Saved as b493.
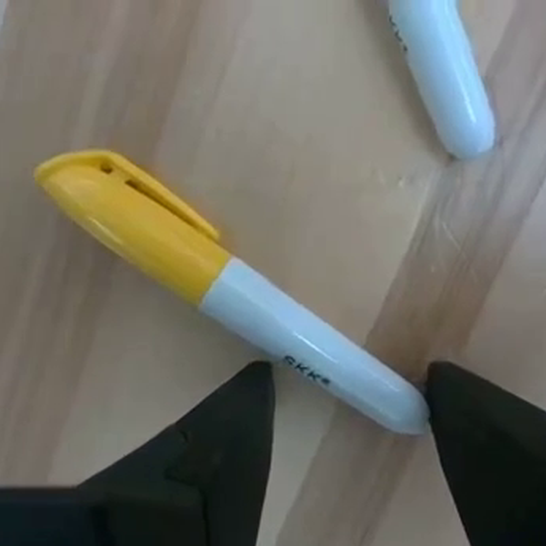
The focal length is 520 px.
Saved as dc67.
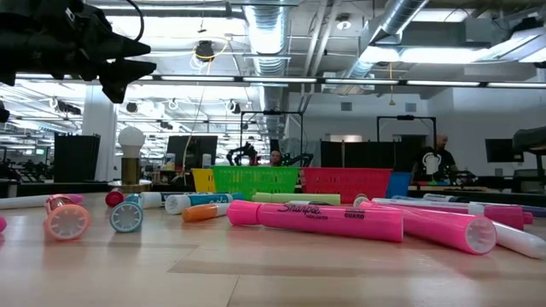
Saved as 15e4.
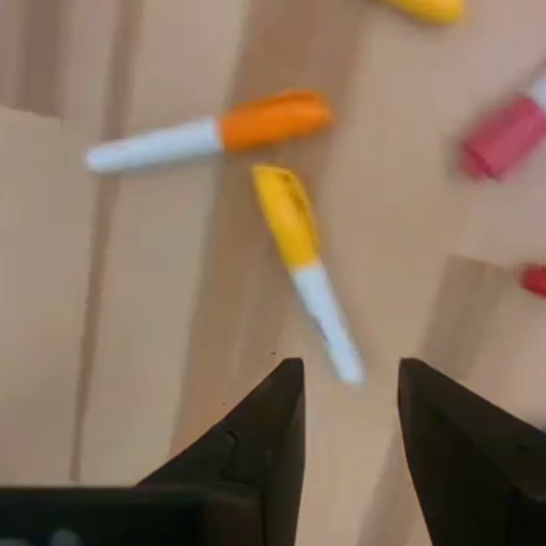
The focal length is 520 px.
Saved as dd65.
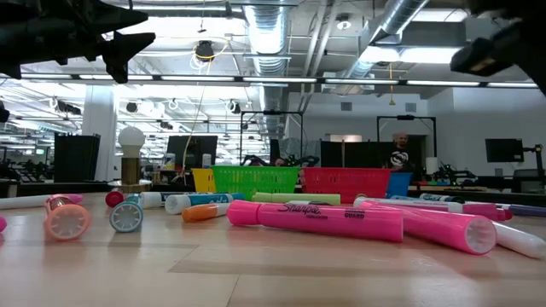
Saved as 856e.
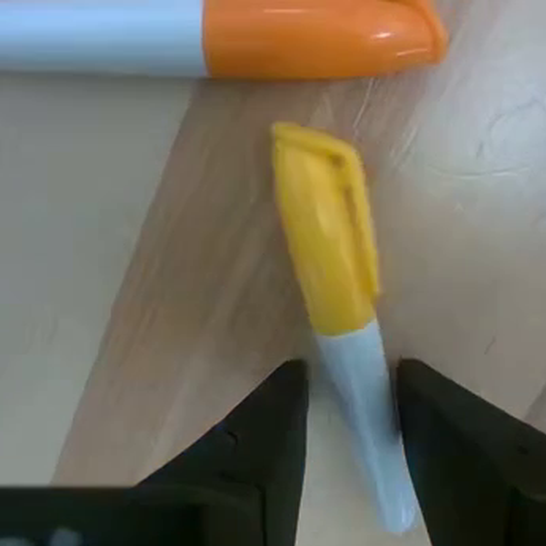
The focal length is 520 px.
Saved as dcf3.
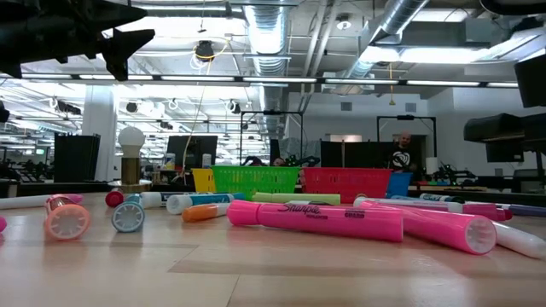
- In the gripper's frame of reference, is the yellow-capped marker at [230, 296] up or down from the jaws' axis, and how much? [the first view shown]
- up by 2.2 cm
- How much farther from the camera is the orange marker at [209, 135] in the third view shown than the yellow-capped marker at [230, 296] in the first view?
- 8.1 cm
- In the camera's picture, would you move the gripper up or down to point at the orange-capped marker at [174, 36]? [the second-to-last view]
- up
